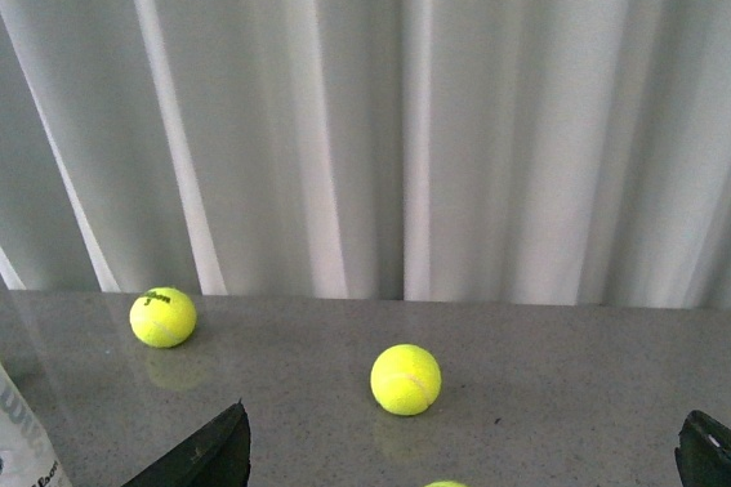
(1) I need to point straight at the can at 26,482. How much left/right, how much up/down? Roughly is fine.
Solution: left 25 centimetres, down 18 centimetres
(2) What depth does the camera see the can at 26,482 at? Roughly is fine.
Solution: about 31 centimetres
